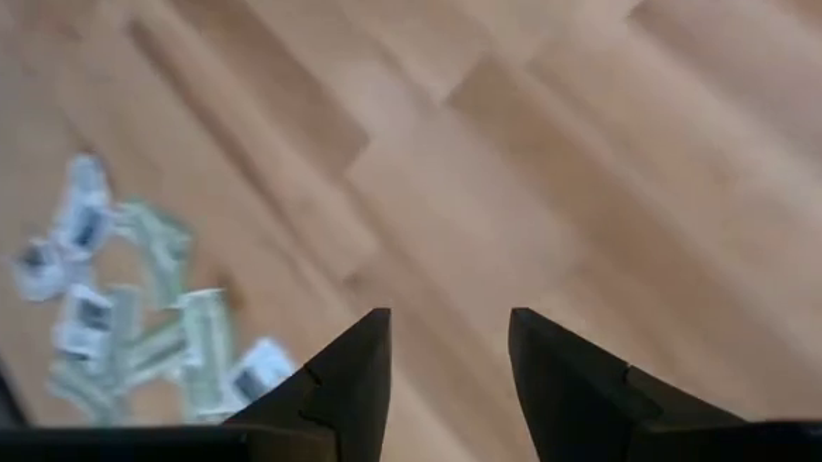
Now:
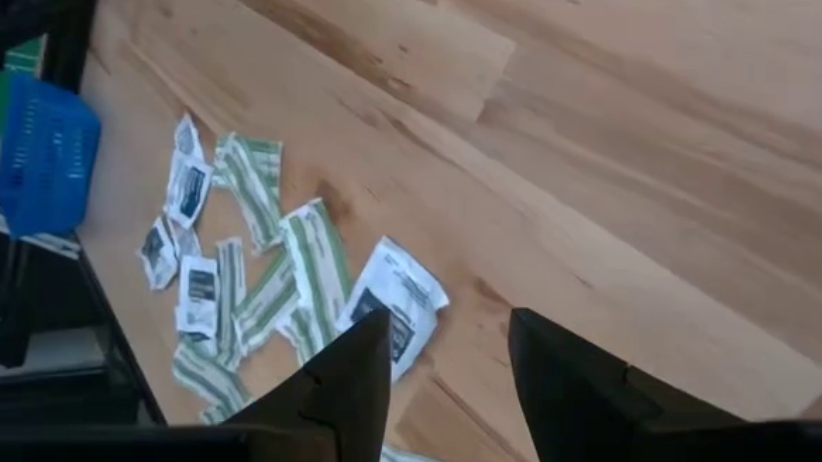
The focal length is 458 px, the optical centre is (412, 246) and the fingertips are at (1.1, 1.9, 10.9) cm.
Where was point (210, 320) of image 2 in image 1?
[96, 346]
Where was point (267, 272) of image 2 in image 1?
[162, 325]
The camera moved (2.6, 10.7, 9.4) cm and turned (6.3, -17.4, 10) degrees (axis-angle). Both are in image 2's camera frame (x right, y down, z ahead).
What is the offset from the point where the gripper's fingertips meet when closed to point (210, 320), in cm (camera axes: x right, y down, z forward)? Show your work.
Match in image 1: (96, 346)
Lens distortion: small
Corrected for the turn = (96, 346) rotated by (-6.3, 17.4, -10) degrees = (286, 420)
Parallax in y = 420 − 320 = 100 px
Pixels from centre = 420 − 246 = 174 px
Depth = (focal length × move down − pixels from centre × move ahead) / parallax = (458 × 10.7 − 174 × 9.4) / 100 = (4900.6 − 1635.6) / 100 = 3265 / 100 = 32.6 cm
Right of the camera = (x − centre x) × depth / focal length = (210 − 412) × 32.6 / 458 = -14.4 cm
Down from the camera = (y − centre y) × depth / focal length = (320 − 246) × 32.6 / 458 = 5.3 cm
Offset = (right, down, depth) − fingertips = (-14.4, 5.3, 32.6) − (1.1, 1.9, 10.9) = (-15.5, 3.4, 21.7) cm
Between the fingers? no
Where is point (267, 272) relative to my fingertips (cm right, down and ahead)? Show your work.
Match in image 1: (162, 325)
Lens distortion: small
Corrected for the turn = (162, 325) rotated by (-6.3, 17.4, -10) degrees = (336, 395)
Parallax in y = 395 − 272 = 123 px
Pixels from centre = 395 − 246 = 149 px
Depth = (focal length × move down − pixels from centre × move ahead) / parallax = (458 × 10.7 − 149 × 9.4) / 123 = (4900.6 − 1400.6) / 123 = 3500 / 123 = 28.5 cm
Right of the camera = (x − centre x) × depth / focal length = (267 − 412) × 28.5 / 458 = -9.0 cm
Down from the camera = (y − centre y) × depth / focal length = (272 − 246) × 28.5 / 458 = 1.6 cm
Offset = (right, down, depth) − fingertips = (-9.0, 1.6, 28.5) − (1.1, 1.9, 10.9) = (-10.1, -0.3, 17.6) cm
Between the fingers? no
